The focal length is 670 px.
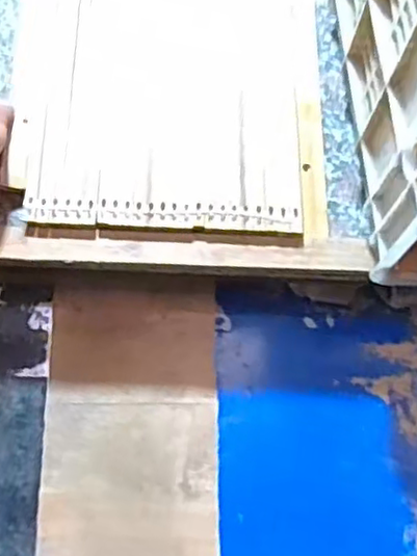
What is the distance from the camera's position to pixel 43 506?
2.120ft

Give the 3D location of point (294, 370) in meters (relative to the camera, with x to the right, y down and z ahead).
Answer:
(0.084, 0.089, 0.694)

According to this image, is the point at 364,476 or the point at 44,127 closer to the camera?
the point at 44,127

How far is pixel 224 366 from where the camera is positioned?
2.267 ft

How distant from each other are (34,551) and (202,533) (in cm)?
15.2

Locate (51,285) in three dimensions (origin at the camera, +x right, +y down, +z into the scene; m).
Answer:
(-0.165, 0.007, 0.697)

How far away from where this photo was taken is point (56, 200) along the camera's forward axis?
59.1 centimetres

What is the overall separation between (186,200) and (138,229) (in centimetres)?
5.1

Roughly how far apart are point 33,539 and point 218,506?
171 millimetres

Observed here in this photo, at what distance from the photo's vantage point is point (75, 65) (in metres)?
0.624

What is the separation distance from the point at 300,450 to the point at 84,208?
31.1cm

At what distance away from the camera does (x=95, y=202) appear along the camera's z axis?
1.953ft

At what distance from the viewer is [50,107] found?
614mm

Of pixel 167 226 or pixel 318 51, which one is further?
pixel 318 51

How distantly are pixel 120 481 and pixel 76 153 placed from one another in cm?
30.9

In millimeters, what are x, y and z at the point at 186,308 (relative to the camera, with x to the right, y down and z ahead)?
(-23, 29, 700)

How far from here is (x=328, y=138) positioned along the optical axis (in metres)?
0.652

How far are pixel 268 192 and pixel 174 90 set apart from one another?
0.445ft

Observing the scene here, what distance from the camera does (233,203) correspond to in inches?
23.72

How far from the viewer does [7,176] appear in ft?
1.966

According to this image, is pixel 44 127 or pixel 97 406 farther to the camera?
pixel 97 406
